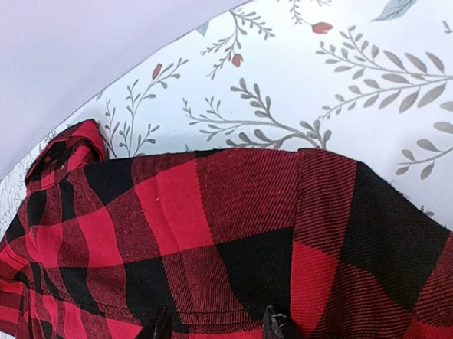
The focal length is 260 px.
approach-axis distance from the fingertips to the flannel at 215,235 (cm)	2
